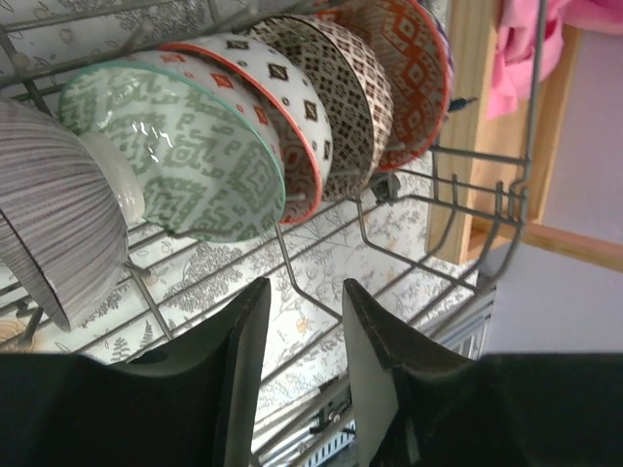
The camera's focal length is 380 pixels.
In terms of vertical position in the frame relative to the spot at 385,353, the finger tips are further up.
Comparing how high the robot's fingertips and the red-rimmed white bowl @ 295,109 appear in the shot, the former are lower.
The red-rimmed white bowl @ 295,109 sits 7.9 cm from the gripper's fingertips.
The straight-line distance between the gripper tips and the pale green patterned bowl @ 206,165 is 13.5 cm.
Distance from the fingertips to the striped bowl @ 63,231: 9.1 cm.
